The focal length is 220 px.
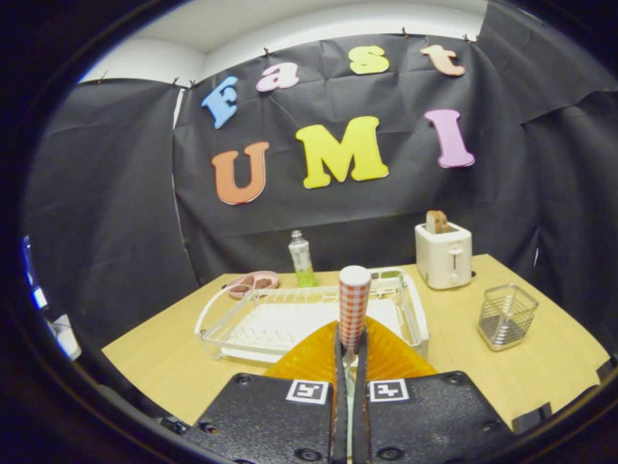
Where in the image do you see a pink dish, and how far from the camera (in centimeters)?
(253,283), 79.6 centimeters

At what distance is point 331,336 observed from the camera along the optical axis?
11.4cm

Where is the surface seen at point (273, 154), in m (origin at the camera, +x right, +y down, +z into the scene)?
(-0.171, -0.389, 0.918)

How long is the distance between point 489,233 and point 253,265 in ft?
3.588

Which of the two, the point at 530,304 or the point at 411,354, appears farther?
the point at 530,304

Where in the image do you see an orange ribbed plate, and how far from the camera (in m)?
(395,357), 0.083 m

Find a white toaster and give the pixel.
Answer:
(443, 255)

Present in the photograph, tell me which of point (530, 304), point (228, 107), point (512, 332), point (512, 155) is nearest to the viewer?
point (512, 332)

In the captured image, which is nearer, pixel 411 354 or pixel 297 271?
pixel 411 354

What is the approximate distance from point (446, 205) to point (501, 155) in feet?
1.345

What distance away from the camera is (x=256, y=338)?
41.8 cm

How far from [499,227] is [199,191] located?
143.6 cm

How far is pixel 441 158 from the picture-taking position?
0.731 meters

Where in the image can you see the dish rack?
[216,330]

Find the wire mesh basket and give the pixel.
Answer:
(507, 316)

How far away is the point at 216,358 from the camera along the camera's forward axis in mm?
340

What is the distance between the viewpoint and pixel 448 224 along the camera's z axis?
1.806 ft

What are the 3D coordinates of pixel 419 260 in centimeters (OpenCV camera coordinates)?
(35.4, 10.9, 64.8)

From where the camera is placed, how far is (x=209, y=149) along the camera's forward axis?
97.8 cm

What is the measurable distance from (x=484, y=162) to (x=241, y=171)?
1093 millimetres

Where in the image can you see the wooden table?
(543, 365)

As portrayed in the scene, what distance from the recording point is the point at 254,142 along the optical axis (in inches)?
36.41

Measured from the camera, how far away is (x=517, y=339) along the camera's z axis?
0.191m
